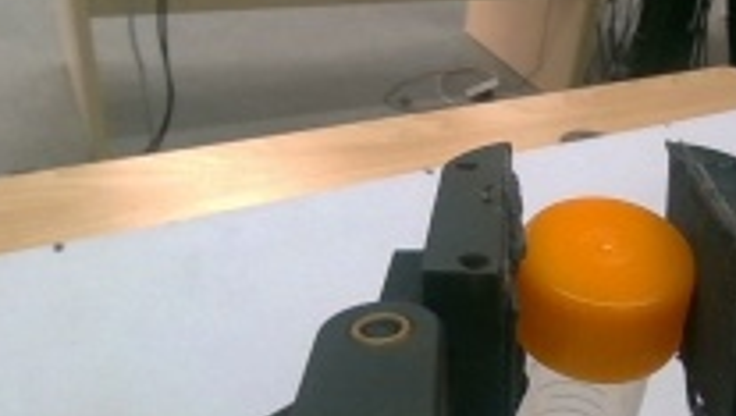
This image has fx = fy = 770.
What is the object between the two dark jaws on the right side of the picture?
An orange cap
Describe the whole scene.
A dark gripper has its two jaws on either side of an orange cap that sits on a clear, ridged item. Below them is a white surface with a light wooden edge. In the background there is a grey floor with some cables and pale wooden furniture.
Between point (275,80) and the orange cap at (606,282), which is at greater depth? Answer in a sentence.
Of point (275,80) and the orange cap at (606,282), the more remote from the camera is point (275,80).
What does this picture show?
It shows a dark robot gripper with an orange cap between its jaws, above a white surface with a wooden edge.
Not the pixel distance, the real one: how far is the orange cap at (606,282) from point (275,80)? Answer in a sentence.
The real-world distance between the orange cap at (606,282) and point (275,80) is approximately 6.8 ft.
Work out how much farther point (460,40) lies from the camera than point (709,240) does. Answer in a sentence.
How much farther point (460,40) is than point (709,240) from the camera: 7.7 ft.
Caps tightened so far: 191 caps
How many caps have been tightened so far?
191 caps
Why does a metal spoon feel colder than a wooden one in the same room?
Metal conducts heat away from your hand faster than wood does.
